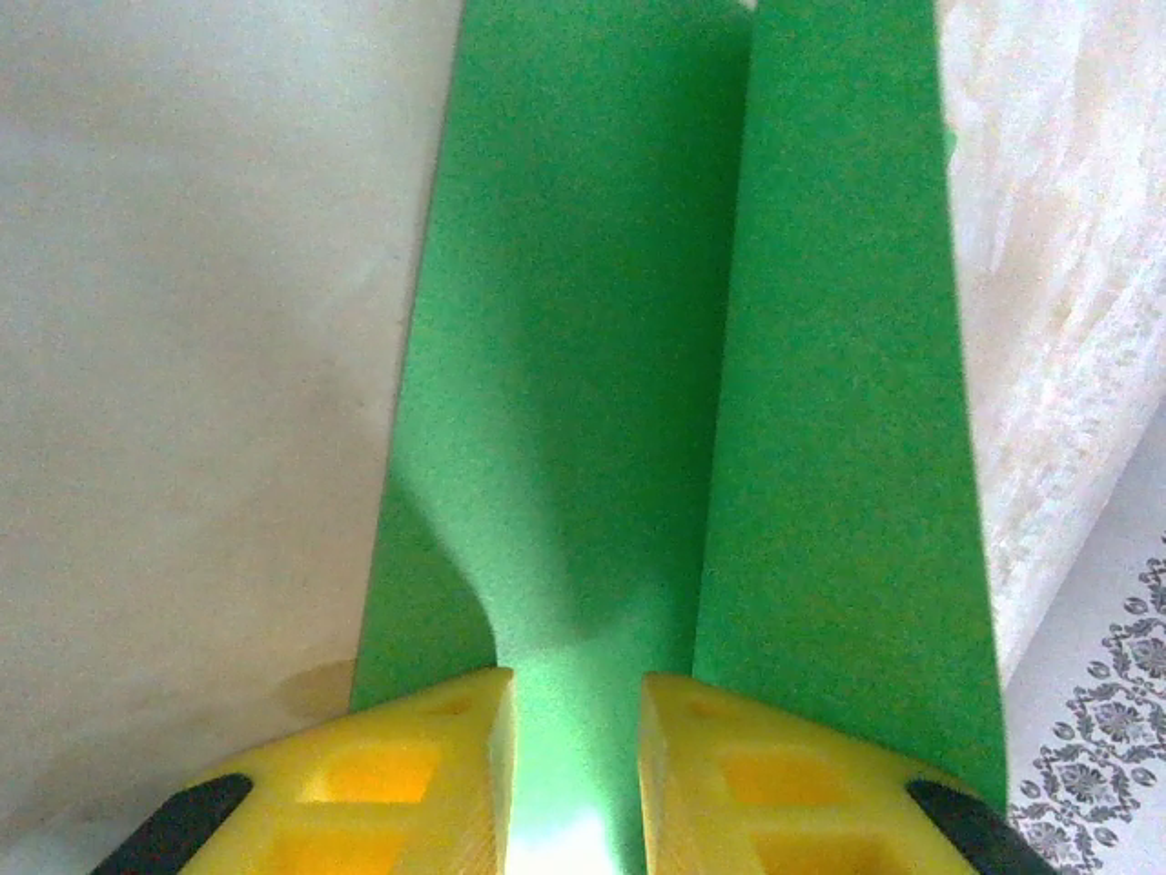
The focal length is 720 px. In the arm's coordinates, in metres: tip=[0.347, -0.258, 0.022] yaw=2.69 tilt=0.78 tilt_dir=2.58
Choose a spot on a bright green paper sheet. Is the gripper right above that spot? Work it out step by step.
Bright green paper sheet: at (543, 533)
Going straight down, the gripper lands at: (564, 694)
Error right in the image ≈ -0.001 m
Error up in the image ≈ 0.026 m
Image right, in the arm's axes = (cos(yaw), sin(yaw)) = (cos(2.69), sin(2.69)) = (-0.900, 0.436)
Image up, in the arm's axes = (-sin(yaw), cos(yaw)) = (-0.436, -0.900)
Move = error right · image right + error up · image up = -0.001 · (-0.900, 0.436) + 0.026 · (-0.436, -0.900) = (-0.010, -0.024) m
Goal = tip + move = (0.347, -0.258) + (-0.010, -0.024) = (0.337, -0.282) m
Distance to move = √((-0.010)² + (-0.024)²) = 0.026 m
Lined up (within 0.02 m)? 0.026 ≥ 0.02, so no
